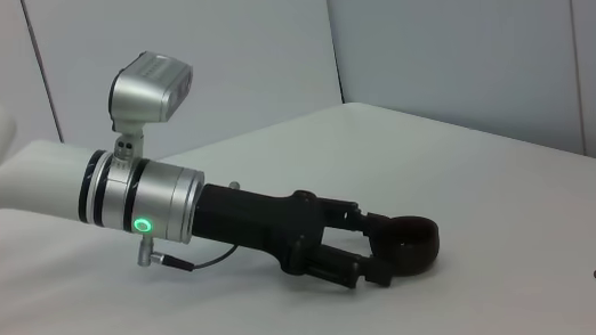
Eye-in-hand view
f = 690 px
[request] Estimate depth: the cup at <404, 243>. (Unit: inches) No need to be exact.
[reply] around 20in
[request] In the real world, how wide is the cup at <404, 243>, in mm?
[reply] around 51mm
